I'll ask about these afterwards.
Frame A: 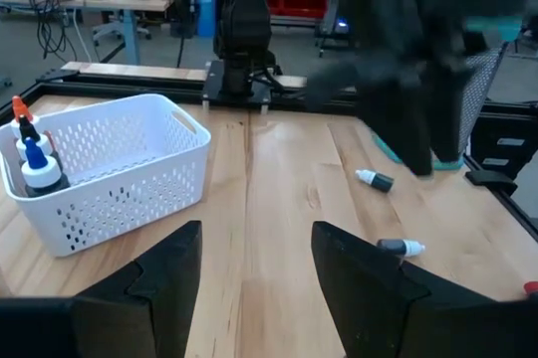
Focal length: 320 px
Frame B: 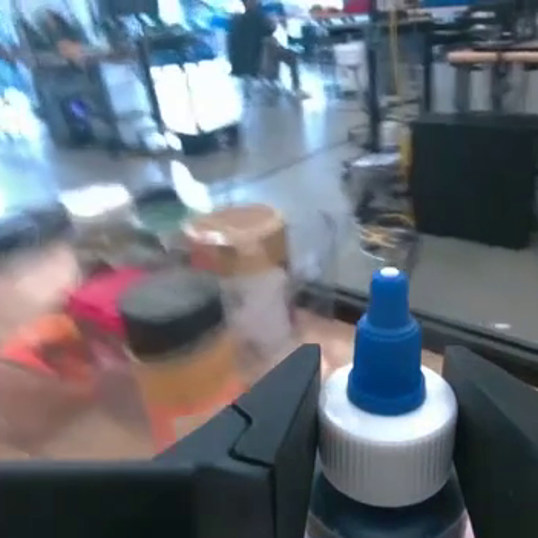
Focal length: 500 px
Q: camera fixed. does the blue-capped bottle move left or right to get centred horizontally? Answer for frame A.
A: right
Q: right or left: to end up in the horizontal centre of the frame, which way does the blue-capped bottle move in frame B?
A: left
